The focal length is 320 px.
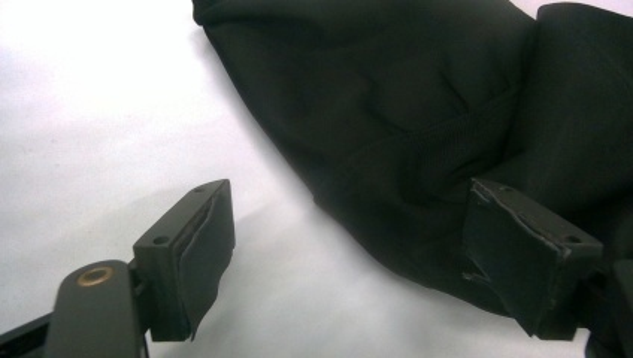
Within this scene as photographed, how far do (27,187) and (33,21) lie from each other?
82 millimetres

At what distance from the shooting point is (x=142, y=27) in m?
0.149

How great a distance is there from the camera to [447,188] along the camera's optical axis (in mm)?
122

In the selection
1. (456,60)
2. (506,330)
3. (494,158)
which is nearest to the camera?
(506,330)

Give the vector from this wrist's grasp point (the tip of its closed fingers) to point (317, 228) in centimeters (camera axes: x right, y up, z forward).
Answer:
(-1.0, -1.2, 0.4)

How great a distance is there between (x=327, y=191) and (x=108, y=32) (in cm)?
12.7

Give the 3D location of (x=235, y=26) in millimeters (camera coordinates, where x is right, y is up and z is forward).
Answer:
(-36, 68, 144)

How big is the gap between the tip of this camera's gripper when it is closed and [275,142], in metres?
0.032

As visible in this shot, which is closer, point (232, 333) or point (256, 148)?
point (232, 333)

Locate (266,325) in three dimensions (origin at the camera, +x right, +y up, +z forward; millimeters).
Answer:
(-15, -46, 100)

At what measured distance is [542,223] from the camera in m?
0.070

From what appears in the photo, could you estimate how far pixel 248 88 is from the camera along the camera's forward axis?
12.6 cm

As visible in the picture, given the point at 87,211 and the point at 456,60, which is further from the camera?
the point at 456,60

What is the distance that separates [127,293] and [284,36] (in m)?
0.126

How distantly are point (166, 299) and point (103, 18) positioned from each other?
0.146m

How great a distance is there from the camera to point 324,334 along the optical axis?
102mm

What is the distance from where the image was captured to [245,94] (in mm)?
128

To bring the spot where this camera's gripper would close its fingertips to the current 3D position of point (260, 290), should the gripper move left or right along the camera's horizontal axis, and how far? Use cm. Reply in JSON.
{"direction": "left", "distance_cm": 2.8}

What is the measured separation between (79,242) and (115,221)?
0.012 m

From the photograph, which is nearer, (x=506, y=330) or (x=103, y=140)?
(x=506, y=330)

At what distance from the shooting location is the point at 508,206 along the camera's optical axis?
7.7cm

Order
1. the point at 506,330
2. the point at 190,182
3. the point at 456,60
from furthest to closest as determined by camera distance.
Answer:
the point at 456,60
the point at 190,182
the point at 506,330

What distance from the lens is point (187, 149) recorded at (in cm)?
12.4

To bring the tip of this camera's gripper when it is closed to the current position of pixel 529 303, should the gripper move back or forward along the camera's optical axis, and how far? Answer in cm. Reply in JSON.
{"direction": "back", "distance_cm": 4.4}

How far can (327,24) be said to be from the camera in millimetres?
152

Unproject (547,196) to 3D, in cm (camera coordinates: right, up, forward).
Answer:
(9.7, -0.7, 13.4)
